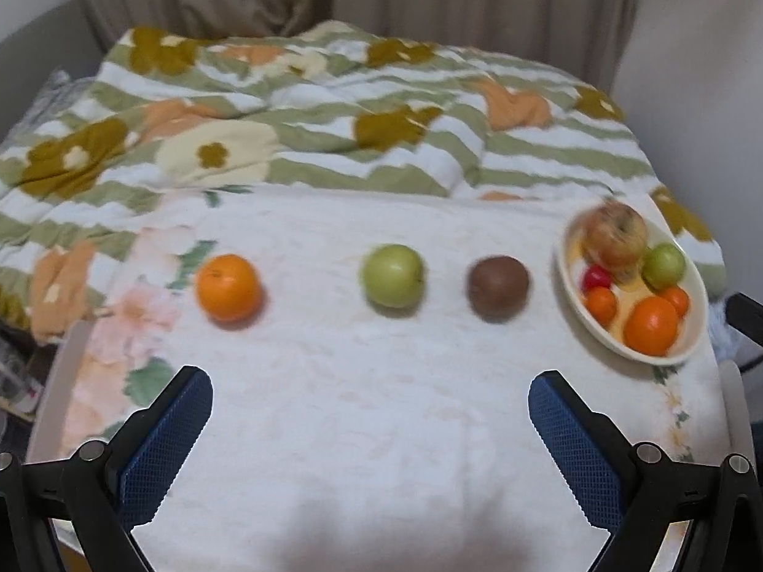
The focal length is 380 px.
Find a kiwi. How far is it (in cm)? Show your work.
Location: (499, 282)
Edges: (498, 256), (498, 321)
Apparent size = 321 - 256 = 65 px
Physical size ≈ 5.6 cm
Depth = focal length * physical size / apparent size = 380 * 5.6 / 65 = 32.7 cm
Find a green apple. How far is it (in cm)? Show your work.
Location: (393, 271)
Edges: (392, 244), (392, 308)
Apparent size = 308 - 244 = 64 px
Physical size ≈ 5.2 cm
Depth = focal length * physical size / apparent size = 380 * 5.2 / 64 = 30.9 cm
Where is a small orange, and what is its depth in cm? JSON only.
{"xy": [226, 284], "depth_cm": 29.2}
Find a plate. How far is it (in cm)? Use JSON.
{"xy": [697, 290], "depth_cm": 30.6}
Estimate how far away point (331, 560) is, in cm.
20.3
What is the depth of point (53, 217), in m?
0.64
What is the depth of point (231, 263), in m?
0.30
